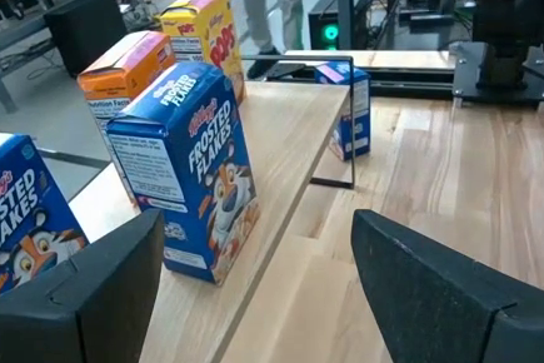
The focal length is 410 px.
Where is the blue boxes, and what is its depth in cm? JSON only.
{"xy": [186, 168], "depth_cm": 21.5}
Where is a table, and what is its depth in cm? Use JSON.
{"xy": [289, 130], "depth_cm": 39.5}
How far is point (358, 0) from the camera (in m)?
1.94
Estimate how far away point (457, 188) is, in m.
0.49
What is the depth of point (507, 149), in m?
0.53
